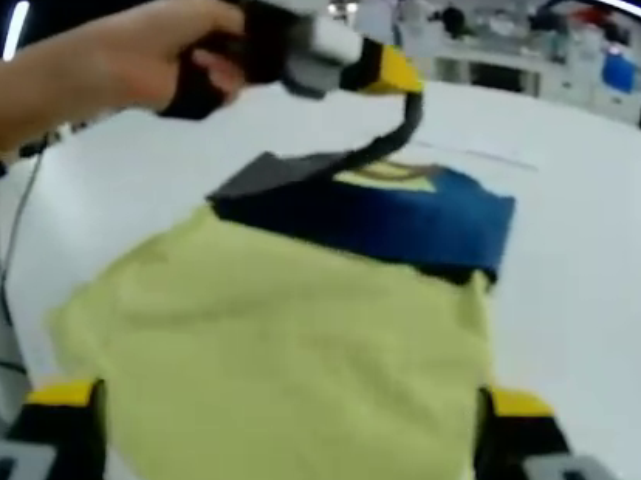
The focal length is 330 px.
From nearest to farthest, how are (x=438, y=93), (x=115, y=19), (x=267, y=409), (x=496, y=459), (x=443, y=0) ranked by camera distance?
(x=496, y=459) → (x=115, y=19) → (x=267, y=409) → (x=438, y=93) → (x=443, y=0)

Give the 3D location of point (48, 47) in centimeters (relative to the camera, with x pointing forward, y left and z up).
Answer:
(9.3, 12.6, 9.4)

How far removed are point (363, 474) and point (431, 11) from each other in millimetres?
4710

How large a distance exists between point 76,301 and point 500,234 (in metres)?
0.422

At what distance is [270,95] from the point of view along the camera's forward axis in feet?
3.203

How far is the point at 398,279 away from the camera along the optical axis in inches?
9.96

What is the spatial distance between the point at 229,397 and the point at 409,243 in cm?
19.3

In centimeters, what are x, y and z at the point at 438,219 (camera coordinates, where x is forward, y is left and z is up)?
(30.9, -11.8, 2.0)

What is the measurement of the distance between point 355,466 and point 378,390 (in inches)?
1.95

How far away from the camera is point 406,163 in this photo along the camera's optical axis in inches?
17.18

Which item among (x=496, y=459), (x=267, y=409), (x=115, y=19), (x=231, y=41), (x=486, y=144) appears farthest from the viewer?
(x=486, y=144)

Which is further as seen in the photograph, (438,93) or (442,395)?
(438,93)

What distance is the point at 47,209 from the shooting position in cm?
47.5

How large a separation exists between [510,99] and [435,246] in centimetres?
75.5

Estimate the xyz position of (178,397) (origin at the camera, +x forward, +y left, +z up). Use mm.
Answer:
(180, 90, -104)

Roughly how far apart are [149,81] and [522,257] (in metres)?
0.312

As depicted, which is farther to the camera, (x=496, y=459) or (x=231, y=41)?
(x=231, y=41)

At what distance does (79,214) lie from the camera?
0.431 metres

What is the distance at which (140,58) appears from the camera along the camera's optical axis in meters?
0.123

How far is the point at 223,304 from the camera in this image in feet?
0.814

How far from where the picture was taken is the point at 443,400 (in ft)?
0.545

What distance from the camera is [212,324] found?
231mm

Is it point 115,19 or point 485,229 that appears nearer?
point 115,19
